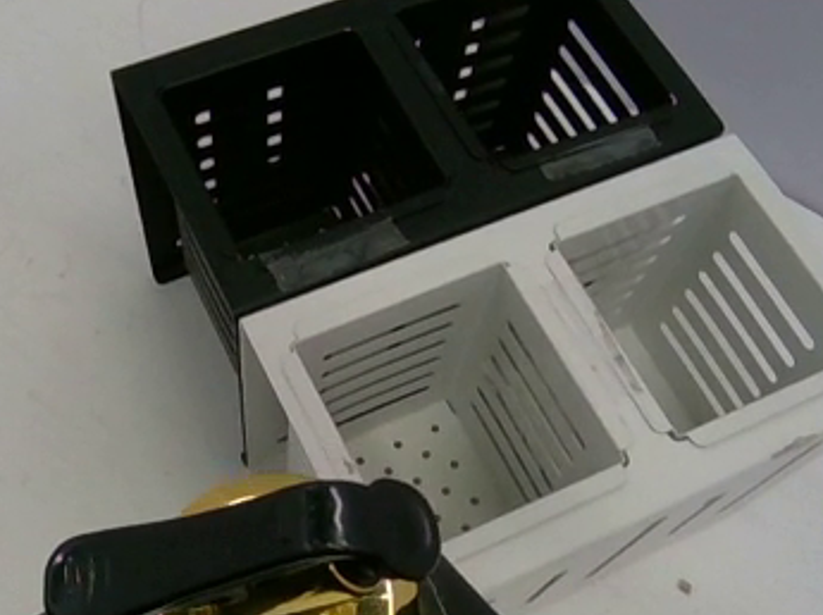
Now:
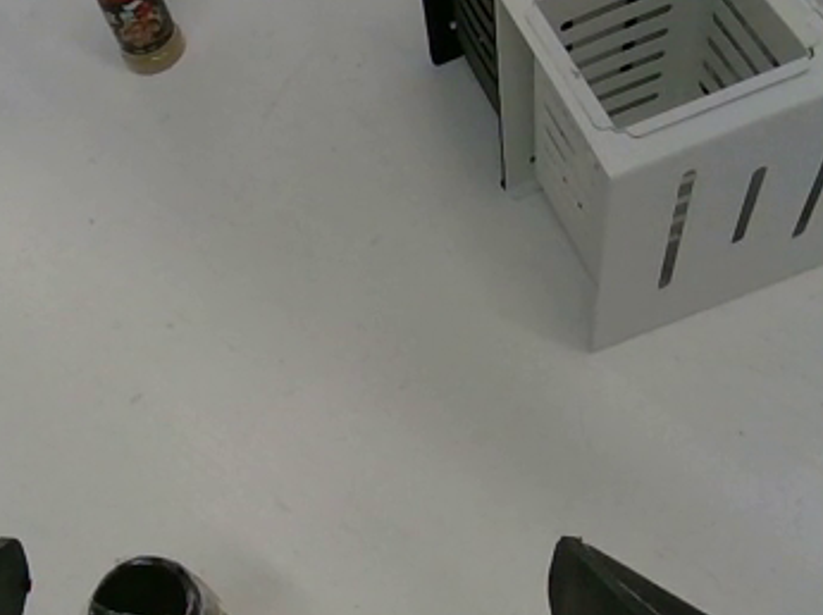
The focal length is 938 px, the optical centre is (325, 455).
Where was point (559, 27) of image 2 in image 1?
[318, 366]
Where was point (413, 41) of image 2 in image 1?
[130, 247]
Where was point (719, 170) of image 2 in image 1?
[518, 586]
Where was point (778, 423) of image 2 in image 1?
out of view
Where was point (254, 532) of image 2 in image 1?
out of view
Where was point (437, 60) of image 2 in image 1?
[160, 278]
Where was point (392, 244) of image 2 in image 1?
hidden
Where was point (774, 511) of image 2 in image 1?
out of view
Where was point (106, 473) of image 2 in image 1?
out of view
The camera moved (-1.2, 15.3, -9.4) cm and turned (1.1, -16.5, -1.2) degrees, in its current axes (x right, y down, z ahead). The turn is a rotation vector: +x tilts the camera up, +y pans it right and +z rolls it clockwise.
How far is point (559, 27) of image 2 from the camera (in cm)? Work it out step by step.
Match in image 1: (318, 366)
Lens distortion: small
Without the rotation = (318, 366) rotated by (-1.1, 16.5, 1.2) degrees = (597, 384)
Parallax in y = 384 − 27 = 357 px
Pixels from centre = 384 − 455 = -71 px
Depth = (focal length × move down − pixels from centre × move ahead) ÷ parallax = (938 × 15.3 − (-71) × (-9.4)) ÷ 357 = (14351.4 − 667.4) ÷ 357 = 13684 ÷ 357 = 38.3 cm
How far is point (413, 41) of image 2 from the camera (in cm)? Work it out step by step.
Match in image 1: (130, 247)
Lens distortion: small
Without the rotation = (130, 247) rotated by (-1.1, 16.5, 1.2) degrees = (407, 268)
Parallax in y = 268 − 41 = 227 px
Pixels from centre = 268 − 455 = -187 px
Depth = (focal length × move down − pixels from centre × move ahead) ÷ parallax = (938 × 15.3 − (-187) × (-9.4)) ÷ 227 = (14351.4 − 1757.8) ÷ 227 = 12593.6 ÷ 227 = 55.5 cm
